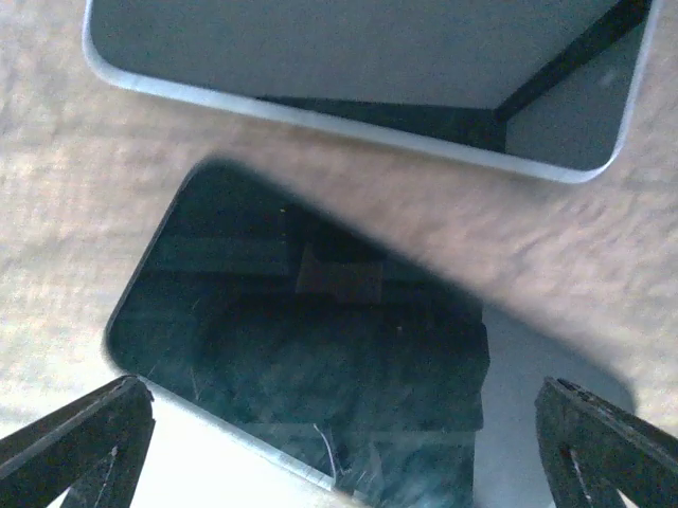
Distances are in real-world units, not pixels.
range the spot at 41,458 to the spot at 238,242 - 2.8 in
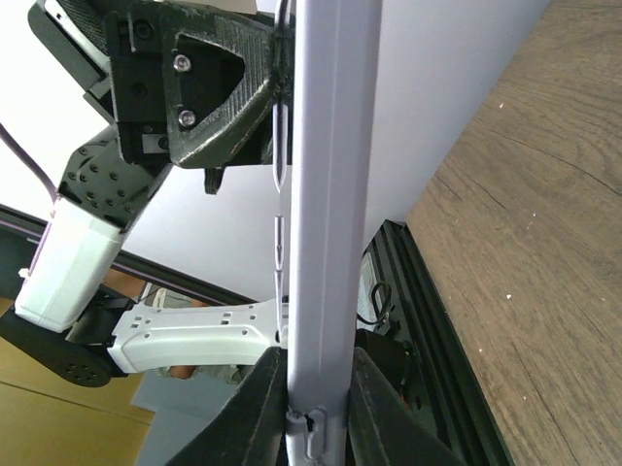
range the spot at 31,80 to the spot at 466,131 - 25.7 in
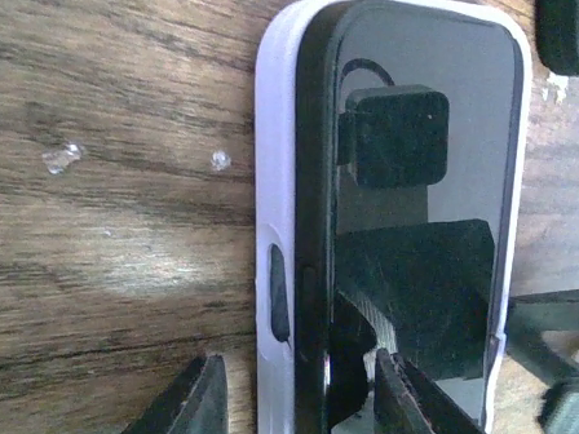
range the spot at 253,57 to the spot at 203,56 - 0.4 in
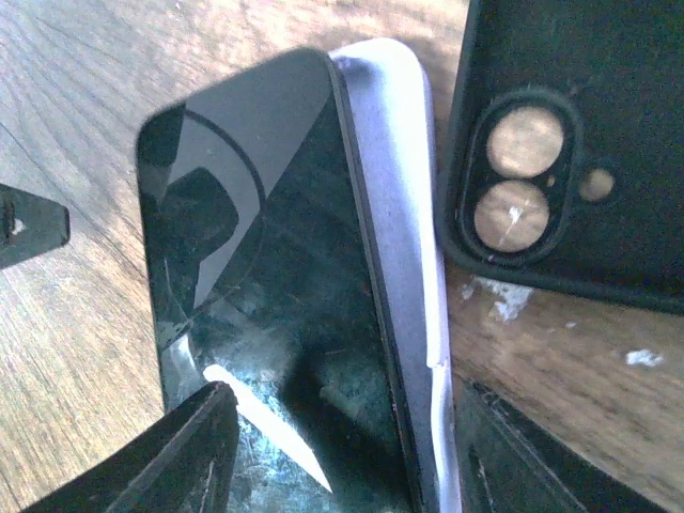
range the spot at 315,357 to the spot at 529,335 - 2.0 in
